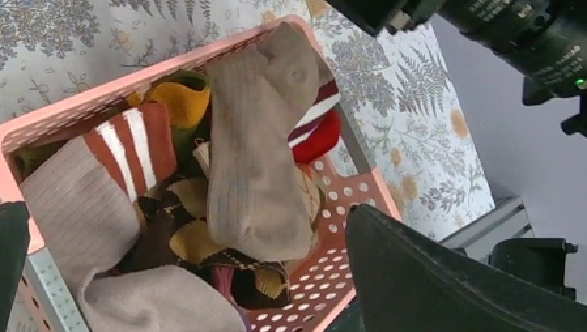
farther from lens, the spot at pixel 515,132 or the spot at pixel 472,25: the spot at pixel 515,132
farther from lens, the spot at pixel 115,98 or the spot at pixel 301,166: the spot at pixel 301,166
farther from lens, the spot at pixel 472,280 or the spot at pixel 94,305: the spot at pixel 94,305
